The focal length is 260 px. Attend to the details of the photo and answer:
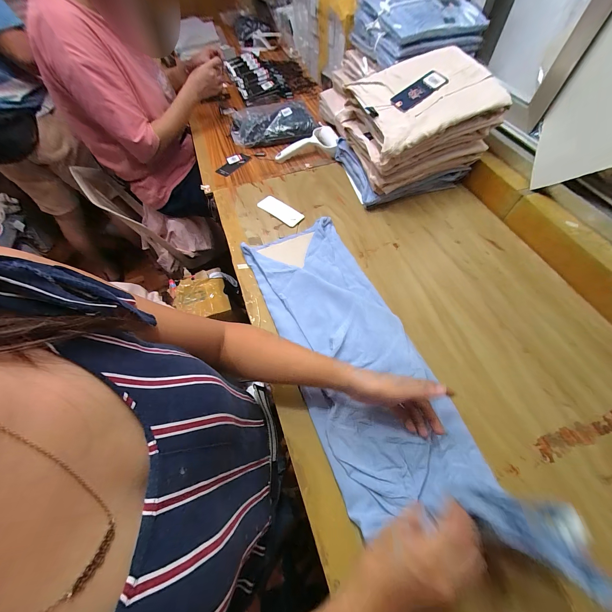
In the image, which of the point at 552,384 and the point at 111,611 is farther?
the point at 552,384

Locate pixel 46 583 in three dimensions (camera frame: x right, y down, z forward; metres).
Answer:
(-0.123, 0.131, 0.123)

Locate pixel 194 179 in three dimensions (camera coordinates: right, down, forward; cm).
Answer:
(-40.8, -46.4, 95.5)

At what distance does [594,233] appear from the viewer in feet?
1.612

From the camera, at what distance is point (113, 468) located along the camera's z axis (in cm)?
16.3

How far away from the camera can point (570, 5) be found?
475mm

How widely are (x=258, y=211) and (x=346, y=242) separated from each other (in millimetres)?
231

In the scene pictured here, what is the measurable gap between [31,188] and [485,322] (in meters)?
1.761

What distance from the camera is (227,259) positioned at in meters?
1.172

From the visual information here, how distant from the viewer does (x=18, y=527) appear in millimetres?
121

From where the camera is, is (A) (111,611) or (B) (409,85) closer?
(A) (111,611)

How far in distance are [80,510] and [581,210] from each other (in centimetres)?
81.7

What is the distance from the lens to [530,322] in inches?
18.57

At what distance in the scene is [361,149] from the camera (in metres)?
0.602

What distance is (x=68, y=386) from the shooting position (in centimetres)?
15.7

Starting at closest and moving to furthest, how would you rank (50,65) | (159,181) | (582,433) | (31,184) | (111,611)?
(111,611) → (582,433) → (50,65) → (159,181) → (31,184)

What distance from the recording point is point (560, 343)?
1.481 ft

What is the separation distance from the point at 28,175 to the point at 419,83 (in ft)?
5.019

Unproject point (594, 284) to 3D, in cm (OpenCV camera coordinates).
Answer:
(52.4, -3.8, 47.1)

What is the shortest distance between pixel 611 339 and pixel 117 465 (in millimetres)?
714

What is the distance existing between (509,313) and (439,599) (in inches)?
17.86

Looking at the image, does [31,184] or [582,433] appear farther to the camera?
[31,184]

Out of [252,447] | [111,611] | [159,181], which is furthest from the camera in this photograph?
[159,181]
